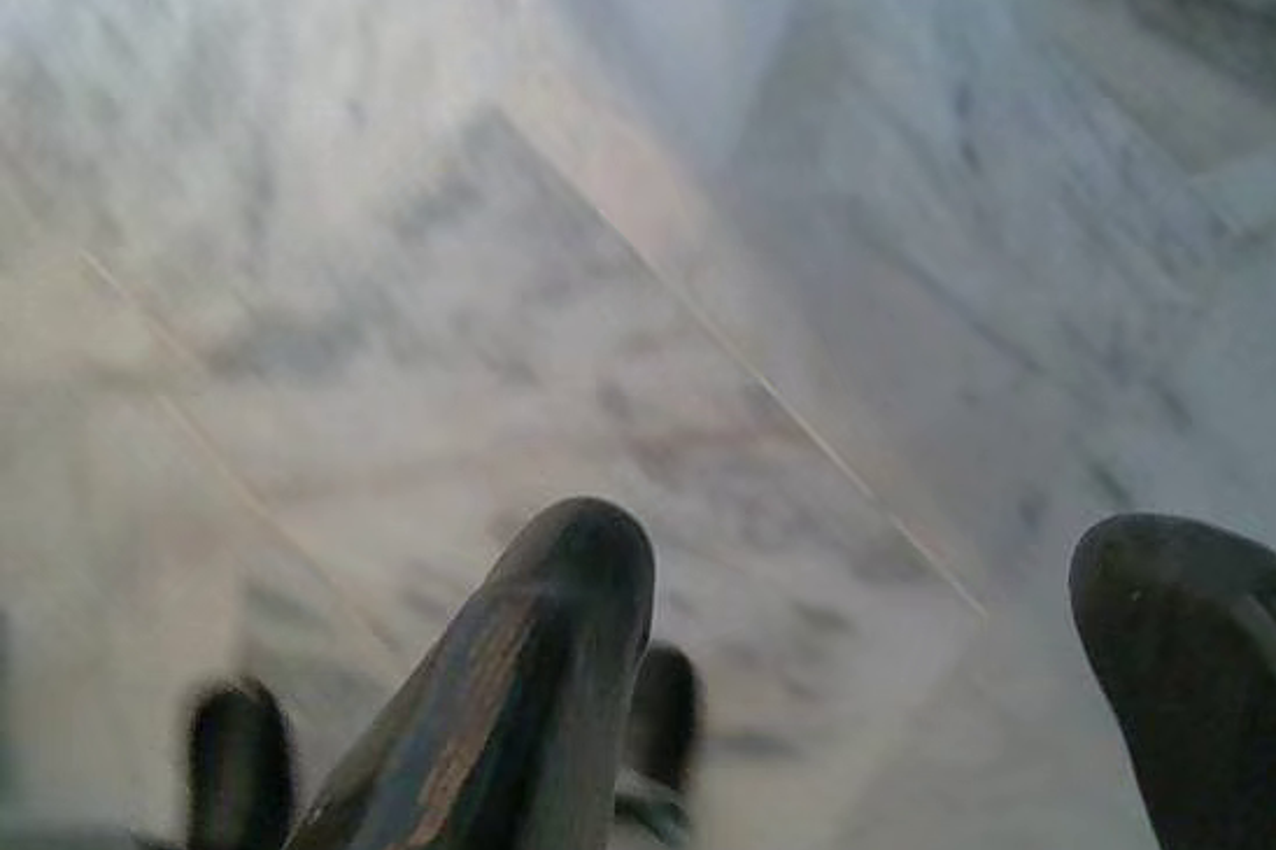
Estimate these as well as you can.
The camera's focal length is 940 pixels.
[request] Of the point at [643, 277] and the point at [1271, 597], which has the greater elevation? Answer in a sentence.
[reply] The one that's higher is the point at [1271, 597].
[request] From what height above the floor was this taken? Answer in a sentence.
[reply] The camera is 64.5 centimetres above the floor.
